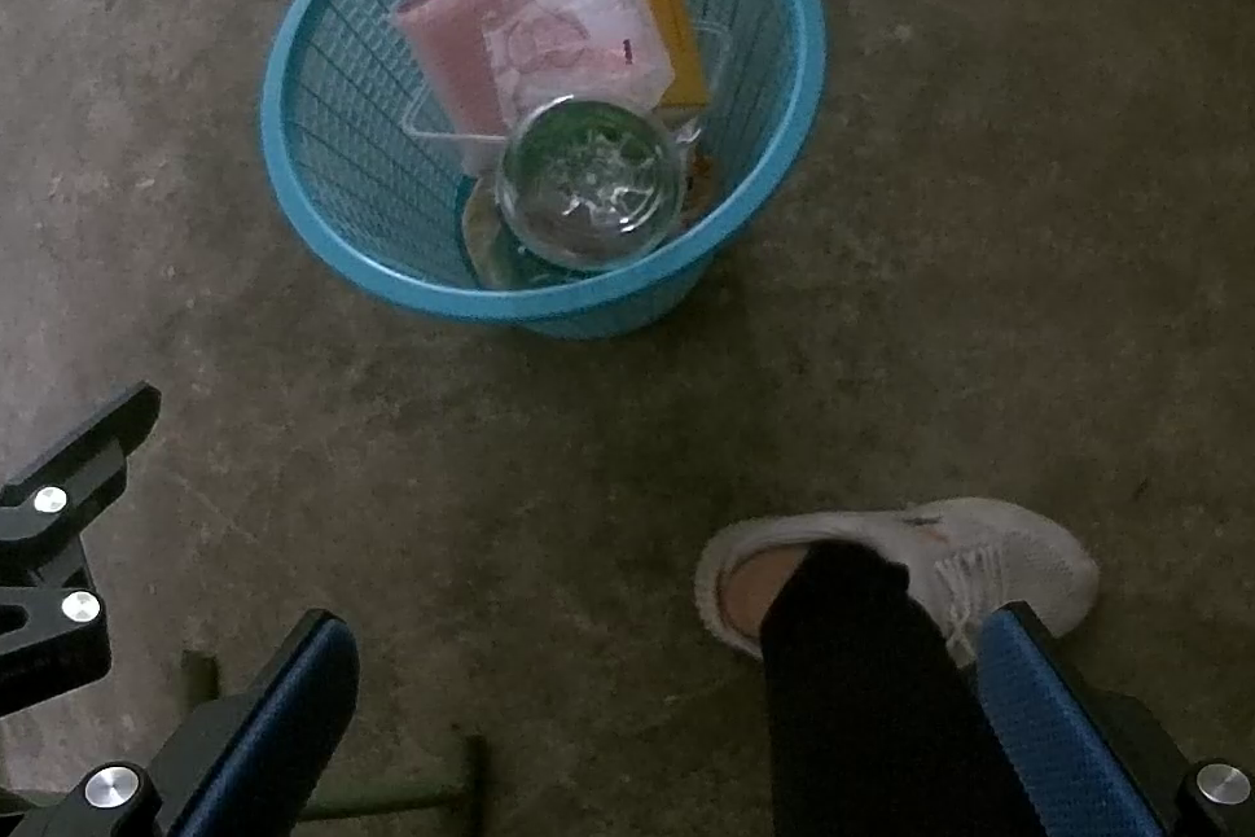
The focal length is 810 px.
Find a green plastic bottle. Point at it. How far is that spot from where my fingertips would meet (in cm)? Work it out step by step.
Where the fingertips would meet: at (670, 640), depth ≈ 12.9 cm
Green plastic bottle: at (592, 188), depth ≈ 29.3 cm
Ahead = object depth − fingertip depth = 29.3 − 12.9 = 16.4 cm
Right of the fingertips ≈ -2.8 cm
Down from the fingertips ≈ -12.2 cm
Distance = √(ahead² + right² + down²) = √(16.4² + (-2.8)² + (-12.2)²) = 20.6 cm
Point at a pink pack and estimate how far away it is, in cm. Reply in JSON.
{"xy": [456, 38], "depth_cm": 37.3}
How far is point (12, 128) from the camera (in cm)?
57.9
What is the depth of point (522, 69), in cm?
33.8
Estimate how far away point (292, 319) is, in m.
0.533
